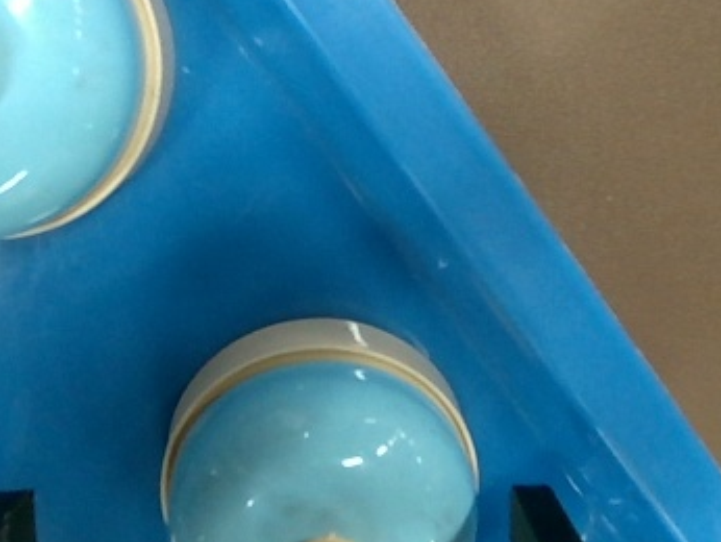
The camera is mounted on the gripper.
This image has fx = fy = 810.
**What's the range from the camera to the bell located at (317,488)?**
0.136 m.

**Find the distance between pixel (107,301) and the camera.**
Close to 0.162 m.

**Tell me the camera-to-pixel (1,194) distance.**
Maybe 0.117 m.

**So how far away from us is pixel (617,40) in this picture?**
Roughly 0.156 m.

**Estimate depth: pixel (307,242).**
Around 0.161 m.

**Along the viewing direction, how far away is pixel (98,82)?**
0.117 m from the camera.

